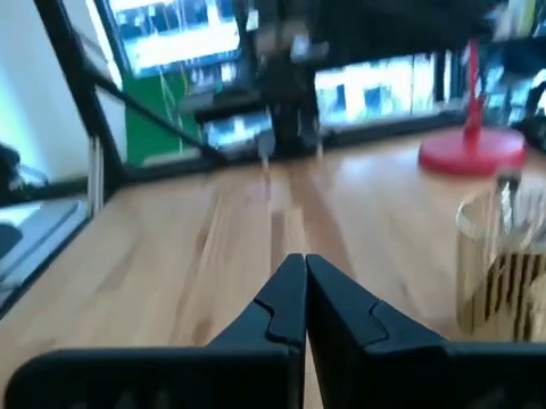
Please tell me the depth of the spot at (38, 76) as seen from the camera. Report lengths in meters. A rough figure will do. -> 2.69
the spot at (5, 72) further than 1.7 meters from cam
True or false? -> True
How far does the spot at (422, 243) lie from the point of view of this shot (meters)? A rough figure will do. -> 0.40
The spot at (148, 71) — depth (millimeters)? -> 3076
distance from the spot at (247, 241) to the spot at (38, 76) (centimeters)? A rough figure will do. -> 296
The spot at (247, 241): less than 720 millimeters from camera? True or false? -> True
